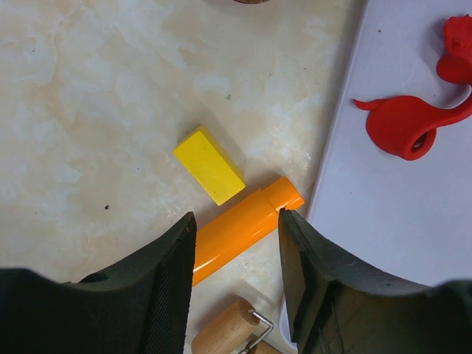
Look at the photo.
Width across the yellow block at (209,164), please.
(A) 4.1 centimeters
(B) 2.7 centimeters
(B) 2.7 centimeters
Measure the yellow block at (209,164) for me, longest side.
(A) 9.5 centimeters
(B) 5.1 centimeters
(B) 5.1 centimeters
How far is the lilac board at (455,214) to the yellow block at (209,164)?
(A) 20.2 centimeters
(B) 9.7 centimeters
(A) 20.2 centimeters
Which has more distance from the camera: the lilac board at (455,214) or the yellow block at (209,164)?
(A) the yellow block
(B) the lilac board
(B) the lilac board
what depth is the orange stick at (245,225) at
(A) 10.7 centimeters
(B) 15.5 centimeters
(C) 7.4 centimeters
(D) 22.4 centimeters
(D) 22.4 centimeters
